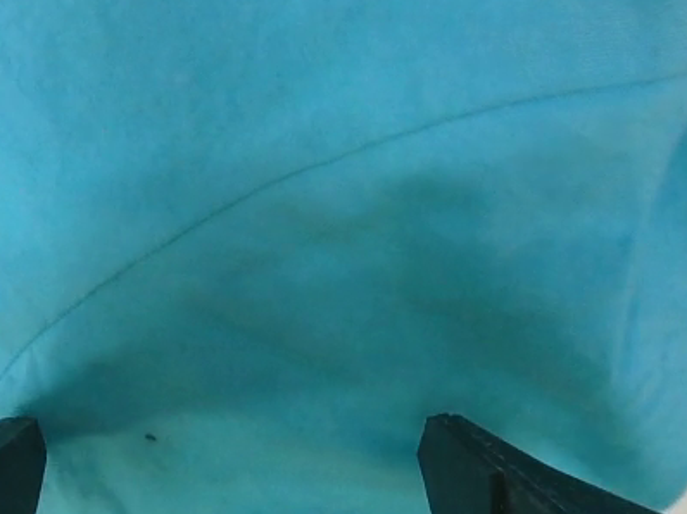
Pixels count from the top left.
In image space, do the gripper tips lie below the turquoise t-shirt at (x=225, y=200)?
yes
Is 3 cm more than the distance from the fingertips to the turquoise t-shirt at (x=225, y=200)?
no
